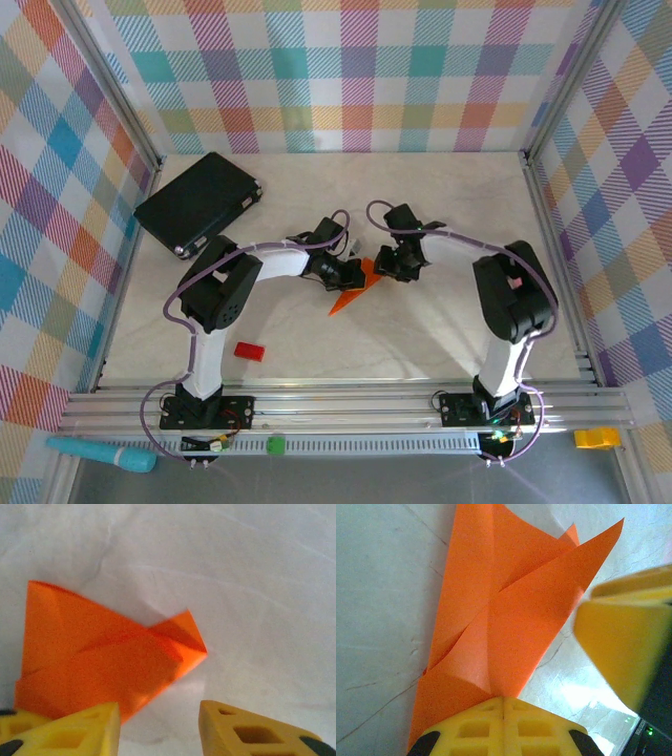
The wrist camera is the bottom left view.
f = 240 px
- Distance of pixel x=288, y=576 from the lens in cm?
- ~7.7 centimeters
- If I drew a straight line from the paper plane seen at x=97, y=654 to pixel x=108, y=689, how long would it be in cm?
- ~1.7 centimeters
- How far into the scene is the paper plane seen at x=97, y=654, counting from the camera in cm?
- ~10.3 centimeters
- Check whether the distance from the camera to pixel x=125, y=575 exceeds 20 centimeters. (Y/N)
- N
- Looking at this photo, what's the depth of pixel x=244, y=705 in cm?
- ~9.6 centimeters
